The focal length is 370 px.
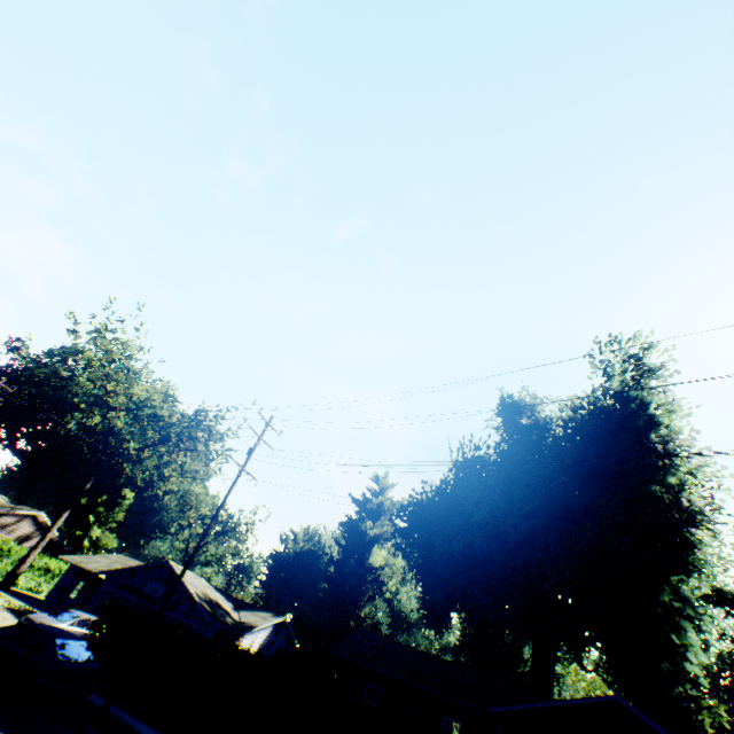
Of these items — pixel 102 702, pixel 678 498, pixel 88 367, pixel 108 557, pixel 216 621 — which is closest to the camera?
pixel 102 702

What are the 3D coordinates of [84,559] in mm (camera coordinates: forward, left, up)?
(35406, 27274, -18533)

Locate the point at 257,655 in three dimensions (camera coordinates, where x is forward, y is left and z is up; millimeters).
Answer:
(14039, 4190, -11034)

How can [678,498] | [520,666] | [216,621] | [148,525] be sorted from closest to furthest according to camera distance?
[678,498] < [216,621] < [520,666] < [148,525]

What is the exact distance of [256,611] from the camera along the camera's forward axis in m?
31.9

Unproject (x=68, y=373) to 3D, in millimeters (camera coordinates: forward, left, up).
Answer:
(71000, 57798, -1220)

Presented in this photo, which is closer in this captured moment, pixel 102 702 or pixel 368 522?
pixel 102 702

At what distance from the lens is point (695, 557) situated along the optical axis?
2830 centimetres

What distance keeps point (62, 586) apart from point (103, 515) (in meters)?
30.7

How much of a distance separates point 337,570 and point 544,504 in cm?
2726

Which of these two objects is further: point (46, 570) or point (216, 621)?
point (46, 570)

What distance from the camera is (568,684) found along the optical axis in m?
60.8

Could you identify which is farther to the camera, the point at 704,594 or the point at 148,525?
the point at 148,525

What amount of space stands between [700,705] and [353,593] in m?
28.5

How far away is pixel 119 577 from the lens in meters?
27.8

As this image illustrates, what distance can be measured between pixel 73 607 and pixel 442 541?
31.8 meters

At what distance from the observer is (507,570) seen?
29.8 meters

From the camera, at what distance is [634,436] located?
2412 centimetres

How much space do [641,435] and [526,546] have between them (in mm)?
11352

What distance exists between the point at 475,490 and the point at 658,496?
1154cm

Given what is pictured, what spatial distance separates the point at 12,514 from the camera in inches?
1603

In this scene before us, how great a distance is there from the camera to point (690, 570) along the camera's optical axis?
1112 inches

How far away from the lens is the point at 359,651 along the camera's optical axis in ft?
83.3
